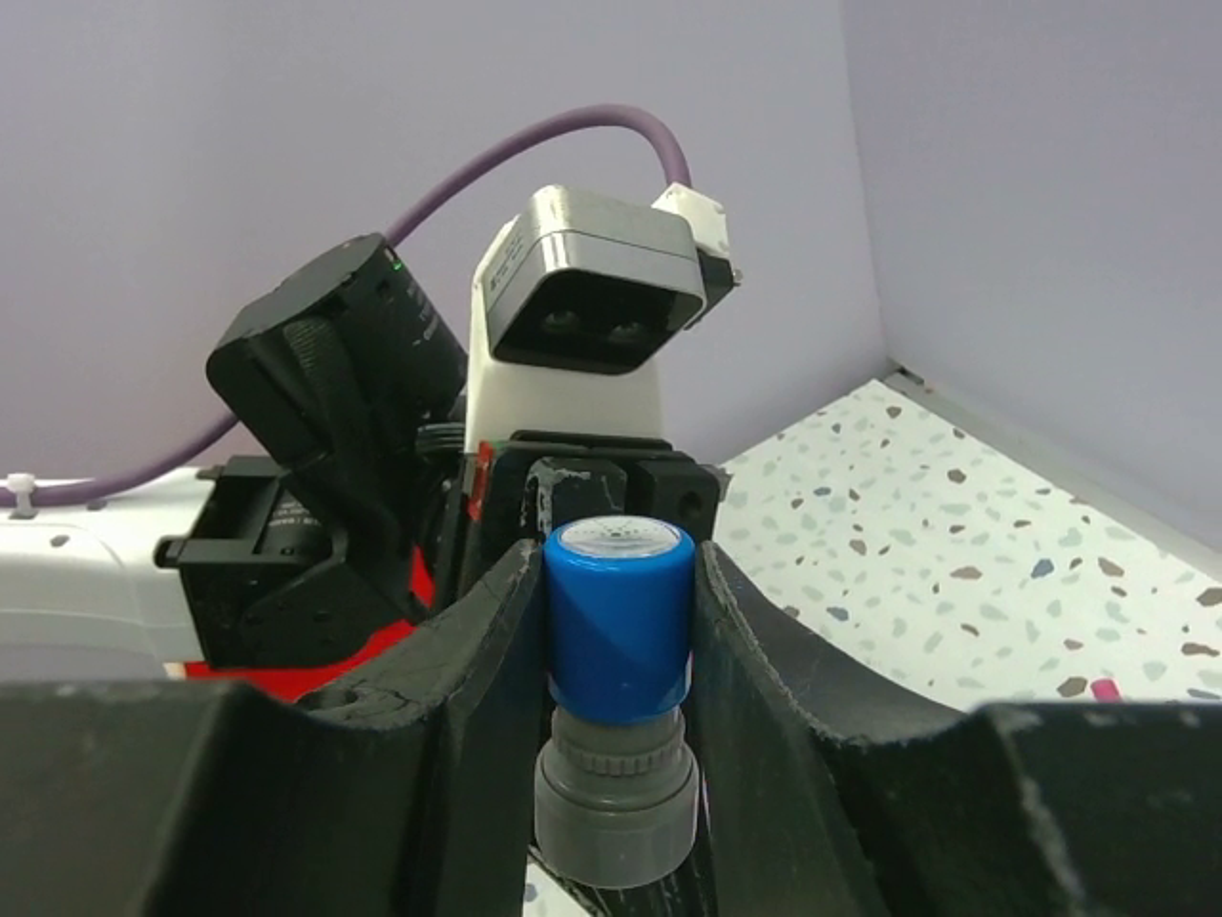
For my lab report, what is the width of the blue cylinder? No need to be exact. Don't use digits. One inch.
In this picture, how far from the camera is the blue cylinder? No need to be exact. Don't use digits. Five inches.
